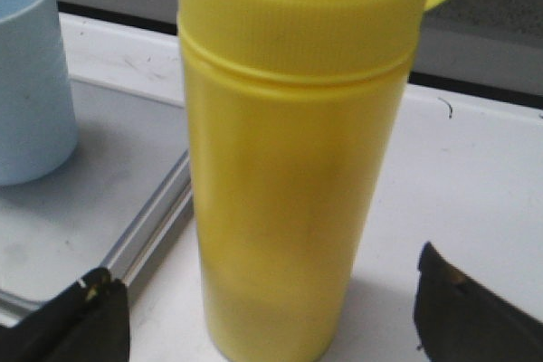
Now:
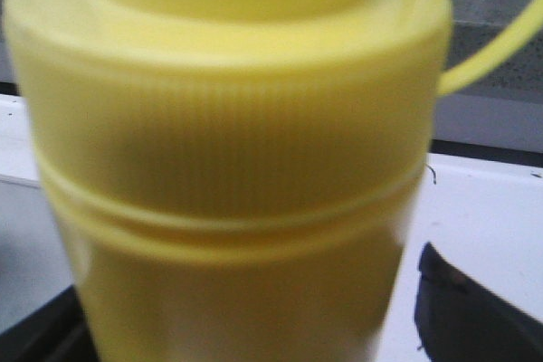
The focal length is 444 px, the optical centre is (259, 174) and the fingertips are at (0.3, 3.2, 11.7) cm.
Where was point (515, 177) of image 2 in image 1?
[523, 118]
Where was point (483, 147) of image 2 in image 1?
[504, 91]
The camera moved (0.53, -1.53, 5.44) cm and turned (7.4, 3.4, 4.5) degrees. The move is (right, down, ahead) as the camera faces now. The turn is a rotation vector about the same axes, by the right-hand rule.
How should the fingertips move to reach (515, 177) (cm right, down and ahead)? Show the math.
Match in image 1: (523, 118)
Lens distortion: small
With the camera's turn undone = (523, 118) rotated by (-7.4, -3.4, -4.5) degrees = (483, 158)
Shift in x = 483 - 515 = -32 px
Pixels from centre = 483 - 259 = 224 px
Depth = (focal length * move right - pixels from centre * move ahead) / shift = (444 * 0.53 - 224 * 5.44) / (-32) = (235.32 - 1218.56) / (-32) = -983.24 / (-32) = 30.7 cm
Right of the camera ~ 17.4 cm
Down from the camera ~ 0.3 cm
From the fingertips = (right, down, depth) - fingertips = (17.4, 0.3, 30.7) - (0.3, 3.2, 11.7) = (17.1, -2.9, 19.0) cm
Between the fingers? no
